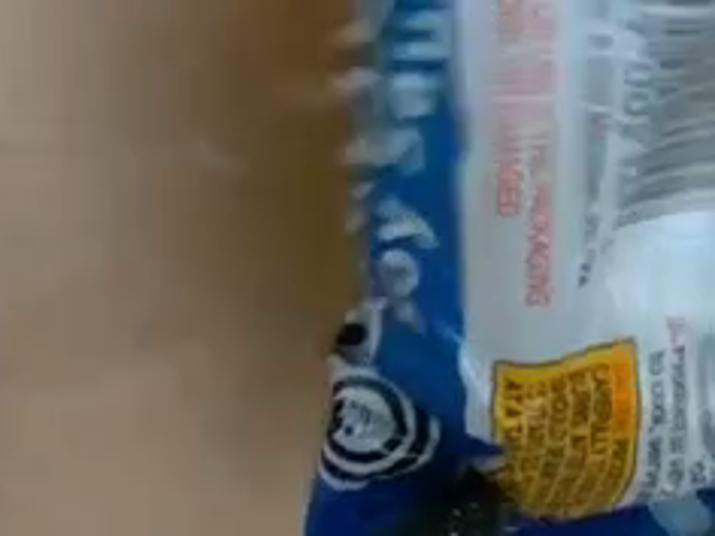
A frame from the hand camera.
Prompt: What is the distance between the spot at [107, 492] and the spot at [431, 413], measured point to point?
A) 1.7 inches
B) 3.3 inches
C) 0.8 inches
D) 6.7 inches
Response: A

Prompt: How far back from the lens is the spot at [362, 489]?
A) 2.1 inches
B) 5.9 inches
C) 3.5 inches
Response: C

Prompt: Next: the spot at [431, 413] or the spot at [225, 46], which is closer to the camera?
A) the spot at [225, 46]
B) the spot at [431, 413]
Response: B

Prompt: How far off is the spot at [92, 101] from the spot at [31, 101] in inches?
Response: 0.2 inches

